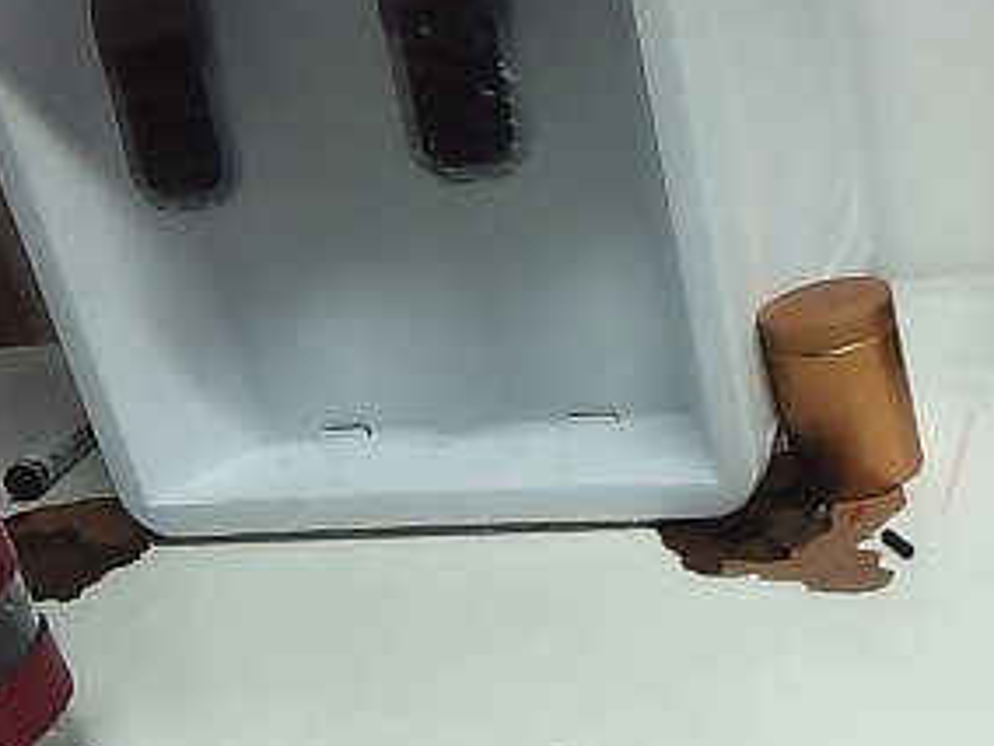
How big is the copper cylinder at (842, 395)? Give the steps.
Actual size: about 7.4 cm
Edges: (819, 286), (863, 495)
Apparent size = sqrt((863 - 819)^2 + (495 - 286)^2) = 214 px
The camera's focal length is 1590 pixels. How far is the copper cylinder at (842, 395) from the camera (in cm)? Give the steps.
Distance from the camera = focal length * actual size / apparent size = 1590 * 7.4 / 214 = 55.0 cm
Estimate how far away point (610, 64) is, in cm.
49.8
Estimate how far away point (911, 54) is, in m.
0.712
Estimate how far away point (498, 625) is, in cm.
51.8
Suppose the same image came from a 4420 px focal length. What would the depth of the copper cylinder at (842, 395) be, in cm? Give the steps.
Distance from the camera = focal length * actual size / apparent size = 4420 * 7.4 / 214 = 152.8 cm
